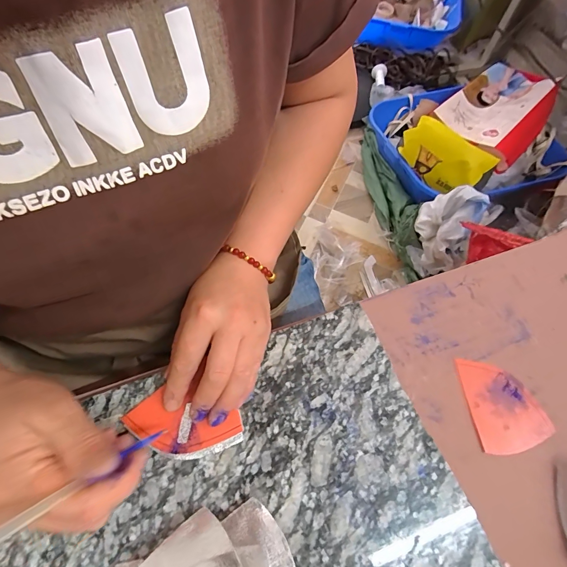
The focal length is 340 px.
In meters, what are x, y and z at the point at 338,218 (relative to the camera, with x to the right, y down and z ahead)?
(0.201, -0.238, 1.243)

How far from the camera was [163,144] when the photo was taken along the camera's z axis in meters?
0.193

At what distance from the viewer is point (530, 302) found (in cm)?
34.2

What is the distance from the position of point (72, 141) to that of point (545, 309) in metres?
0.420

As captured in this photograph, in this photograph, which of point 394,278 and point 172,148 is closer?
point 172,148

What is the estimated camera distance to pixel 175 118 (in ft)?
0.615

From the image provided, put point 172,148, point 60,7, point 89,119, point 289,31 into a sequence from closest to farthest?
point 60,7, point 89,119, point 172,148, point 289,31

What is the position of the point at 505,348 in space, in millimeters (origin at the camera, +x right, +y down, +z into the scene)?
(216, 63, 328)

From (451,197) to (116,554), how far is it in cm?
98.4

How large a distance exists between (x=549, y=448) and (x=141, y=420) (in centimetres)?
33.8

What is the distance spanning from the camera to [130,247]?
22.6cm

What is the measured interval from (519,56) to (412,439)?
1827 millimetres

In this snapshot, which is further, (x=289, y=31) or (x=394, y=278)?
(x=394, y=278)

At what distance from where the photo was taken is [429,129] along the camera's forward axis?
3.288ft

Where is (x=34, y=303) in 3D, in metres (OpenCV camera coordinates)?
(-0.185, 0.015, 0.252)

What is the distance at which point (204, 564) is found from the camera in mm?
212

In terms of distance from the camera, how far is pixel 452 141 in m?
0.975

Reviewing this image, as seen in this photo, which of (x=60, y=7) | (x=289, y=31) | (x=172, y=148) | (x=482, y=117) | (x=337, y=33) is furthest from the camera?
(x=482, y=117)

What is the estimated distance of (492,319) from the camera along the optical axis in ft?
1.117

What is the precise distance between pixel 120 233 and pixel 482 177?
1.071 m

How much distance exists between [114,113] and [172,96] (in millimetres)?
32

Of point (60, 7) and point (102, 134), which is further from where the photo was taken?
point (102, 134)

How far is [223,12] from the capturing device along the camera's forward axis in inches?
6.82
